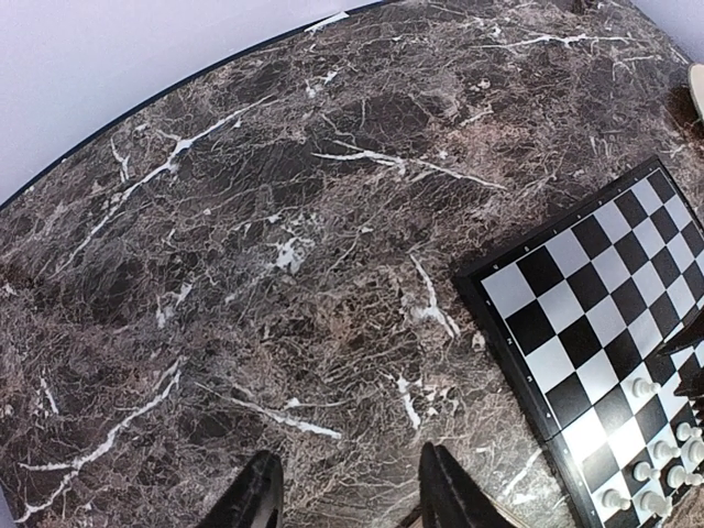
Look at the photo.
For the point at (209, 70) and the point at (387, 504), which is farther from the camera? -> The point at (209, 70)
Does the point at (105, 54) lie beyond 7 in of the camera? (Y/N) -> Y
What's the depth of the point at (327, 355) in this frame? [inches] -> Approx. 10.6 in
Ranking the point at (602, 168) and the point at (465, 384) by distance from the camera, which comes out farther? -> The point at (602, 168)
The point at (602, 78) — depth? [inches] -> Approx. 13.6 in
